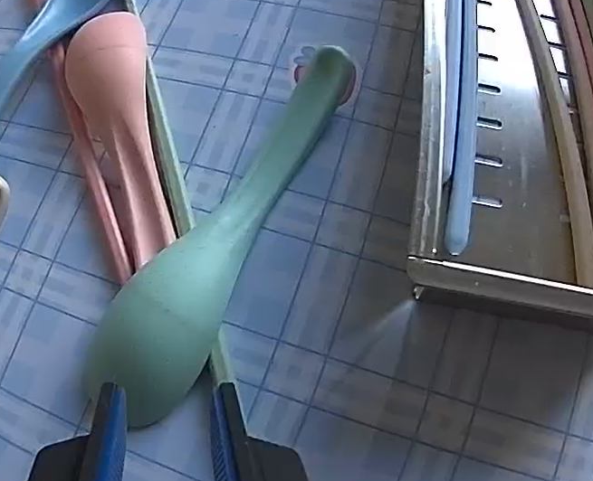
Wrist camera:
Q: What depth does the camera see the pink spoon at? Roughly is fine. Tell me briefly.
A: The distance from the camera to the pink spoon is 19 cm.
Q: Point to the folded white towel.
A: I can't tell, because I don't see any folded white towel.
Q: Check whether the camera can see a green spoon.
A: Yes.
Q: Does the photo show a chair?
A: No.
